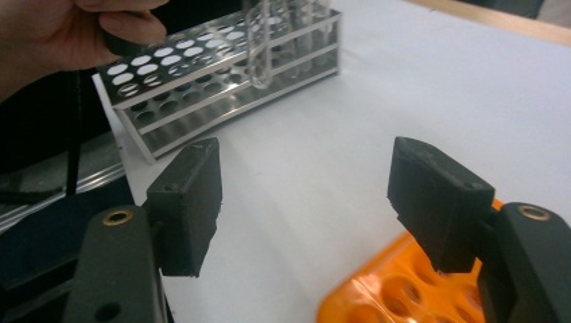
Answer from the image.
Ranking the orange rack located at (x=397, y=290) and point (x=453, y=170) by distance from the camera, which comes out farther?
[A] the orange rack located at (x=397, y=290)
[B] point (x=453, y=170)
[A]
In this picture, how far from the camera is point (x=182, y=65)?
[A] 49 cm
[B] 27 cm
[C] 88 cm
[B]
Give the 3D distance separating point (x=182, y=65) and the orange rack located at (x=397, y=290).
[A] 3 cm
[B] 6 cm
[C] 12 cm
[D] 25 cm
[D]
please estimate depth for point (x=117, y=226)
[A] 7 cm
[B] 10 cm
[A]
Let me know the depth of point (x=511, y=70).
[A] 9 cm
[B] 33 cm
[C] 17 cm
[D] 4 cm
[B]
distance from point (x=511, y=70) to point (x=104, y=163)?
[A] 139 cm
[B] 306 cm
[A]
